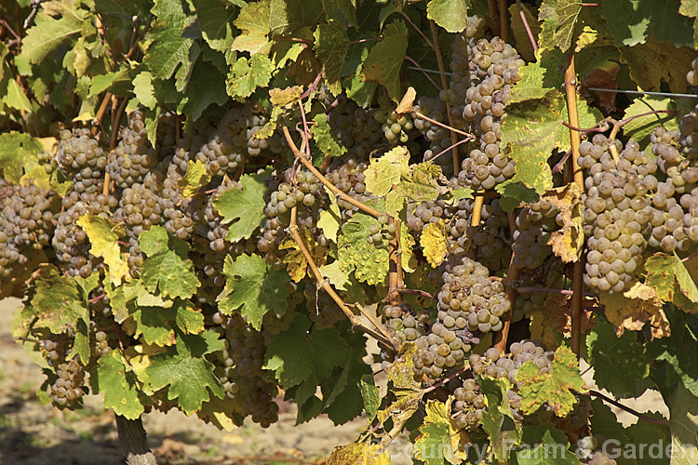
the yellowing leaf located at (570, 222) depth (from camera):
100 centimeters
the vine stem located at (579, 181) z-depth:
102 centimeters
farther from lens, point (440, 338) or the cluster of small grapes located at (615, 212):
point (440, 338)
line length the cluster of small grapes located at (615, 212) to point (458, 341):
23 centimeters
